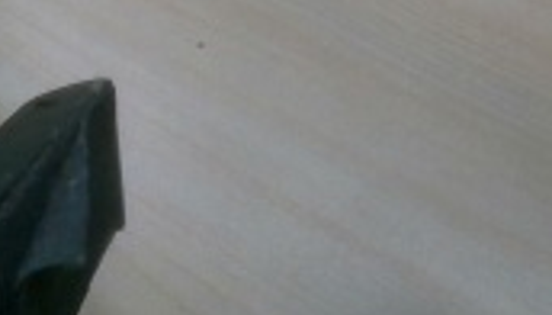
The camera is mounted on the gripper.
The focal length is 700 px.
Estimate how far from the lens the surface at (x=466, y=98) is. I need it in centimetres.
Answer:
About 16.5 centimetres
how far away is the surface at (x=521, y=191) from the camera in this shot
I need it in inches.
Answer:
About 6.1 inches
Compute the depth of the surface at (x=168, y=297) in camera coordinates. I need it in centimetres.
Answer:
About 14.3 centimetres
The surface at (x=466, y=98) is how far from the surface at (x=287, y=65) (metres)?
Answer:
About 0.044 metres
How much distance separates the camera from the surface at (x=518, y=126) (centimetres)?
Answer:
About 16.2 centimetres
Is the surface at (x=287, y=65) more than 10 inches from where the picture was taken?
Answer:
No
